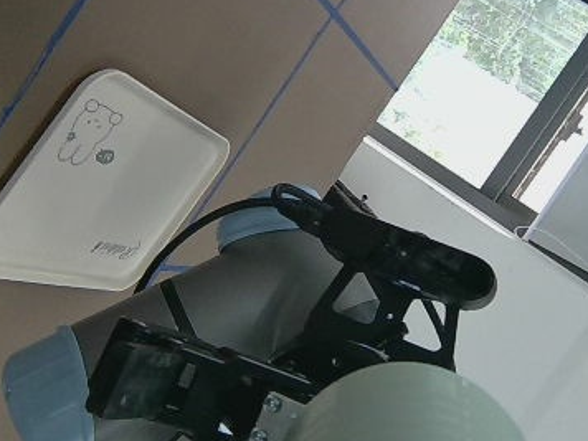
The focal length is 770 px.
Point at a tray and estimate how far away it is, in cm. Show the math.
Location: (98, 189)
Opposite edges: (38, 283), (170, 103)
Size in the image = √((170 - 38)² + (283 - 103)²) = 223 px
Actual size ≈ 22.4 cm
Depth = focal length × actual size / size in the image = 770 × 22.4 / 223 = 77.3 cm
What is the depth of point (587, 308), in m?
2.366
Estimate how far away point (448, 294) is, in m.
0.356
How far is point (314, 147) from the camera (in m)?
1.190
